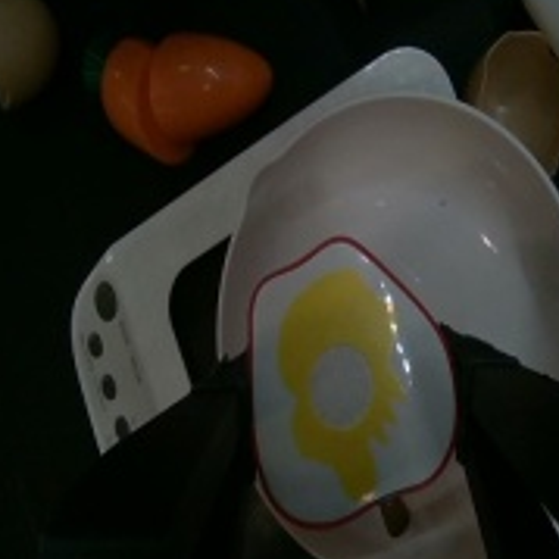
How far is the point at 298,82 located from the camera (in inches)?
9.21

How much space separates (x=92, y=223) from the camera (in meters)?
0.262

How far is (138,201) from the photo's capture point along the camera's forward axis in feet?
0.840

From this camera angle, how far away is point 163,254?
0.219m

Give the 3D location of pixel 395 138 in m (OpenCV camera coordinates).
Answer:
(0.040, -0.036, 0.166)

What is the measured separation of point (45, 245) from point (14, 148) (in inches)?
1.75

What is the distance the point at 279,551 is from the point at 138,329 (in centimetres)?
9.5

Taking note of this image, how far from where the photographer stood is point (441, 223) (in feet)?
0.570

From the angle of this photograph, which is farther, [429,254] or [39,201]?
[39,201]

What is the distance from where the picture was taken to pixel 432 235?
175mm

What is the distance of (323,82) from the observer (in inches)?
9.07

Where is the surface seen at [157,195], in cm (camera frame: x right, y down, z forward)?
(-6.0, -3.1, 25.4)

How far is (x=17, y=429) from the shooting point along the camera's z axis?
26.8 cm

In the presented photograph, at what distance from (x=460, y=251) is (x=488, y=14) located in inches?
3.74

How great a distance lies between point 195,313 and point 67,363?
85 millimetres

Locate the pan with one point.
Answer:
[504, 232]

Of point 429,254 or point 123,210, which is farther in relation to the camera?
point 123,210
